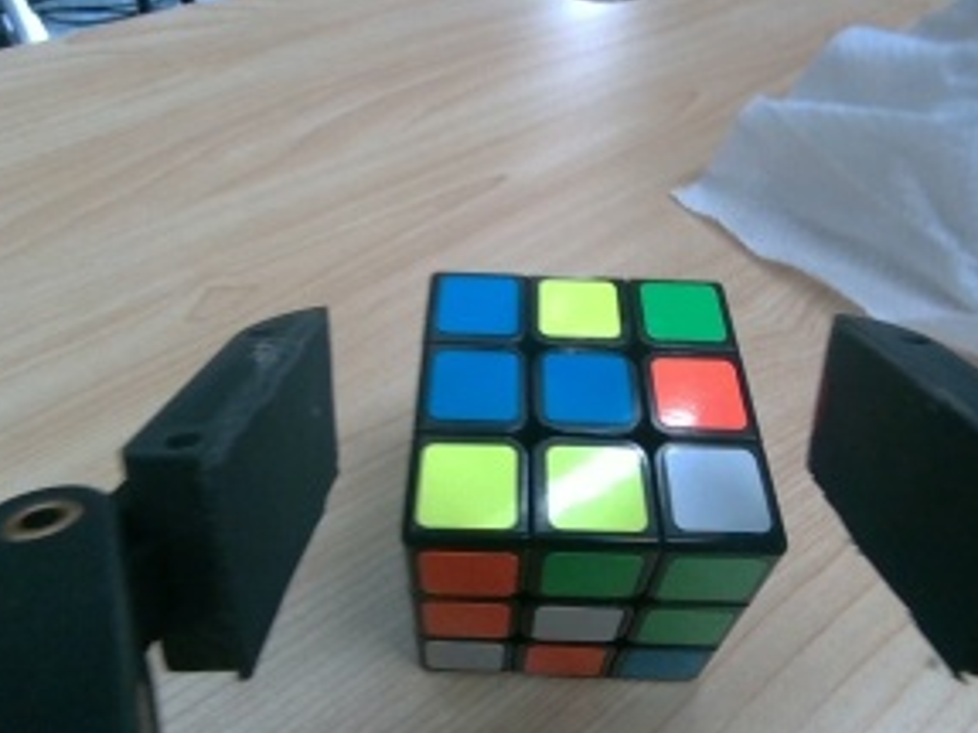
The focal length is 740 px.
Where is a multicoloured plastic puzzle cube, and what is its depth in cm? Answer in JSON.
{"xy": [594, 526], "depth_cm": 10.6}
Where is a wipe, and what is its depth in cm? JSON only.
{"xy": [911, 178], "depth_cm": 21.3}
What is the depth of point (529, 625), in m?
0.126
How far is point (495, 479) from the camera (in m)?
0.111
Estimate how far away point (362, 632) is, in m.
0.151
